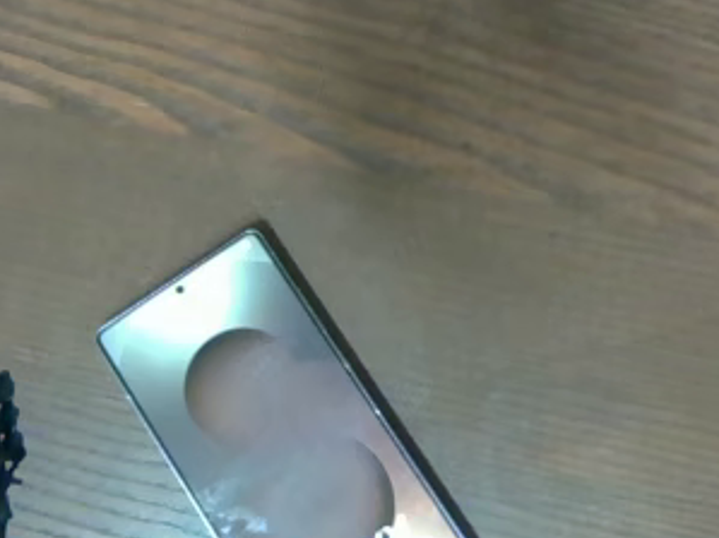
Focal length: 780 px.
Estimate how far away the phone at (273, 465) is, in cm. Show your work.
True size ≈ 8.1 cm
Edges: (203, 512), (379, 396)
Size in pixels = sqrt((379 - 203)^2 + (512 - 396)^2) = 211 px
Depth = focal length * true size / size in pixels = 780 * 8.1 / 211 = 29.9 cm
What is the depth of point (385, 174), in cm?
33.8
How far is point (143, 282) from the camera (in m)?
0.322
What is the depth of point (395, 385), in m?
0.319
